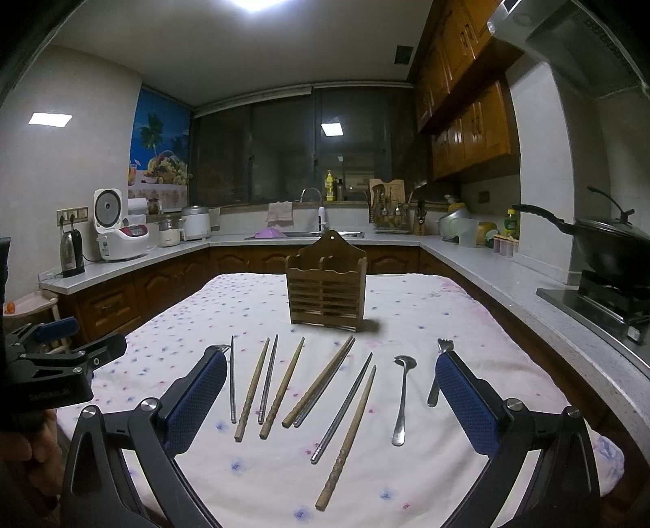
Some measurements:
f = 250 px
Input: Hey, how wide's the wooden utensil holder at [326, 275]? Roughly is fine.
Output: 15 centimetres
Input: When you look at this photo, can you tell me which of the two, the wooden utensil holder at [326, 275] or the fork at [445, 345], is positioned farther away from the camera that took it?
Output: the wooden utensil holder
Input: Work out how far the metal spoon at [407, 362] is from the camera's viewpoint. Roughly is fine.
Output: 36 centimetres
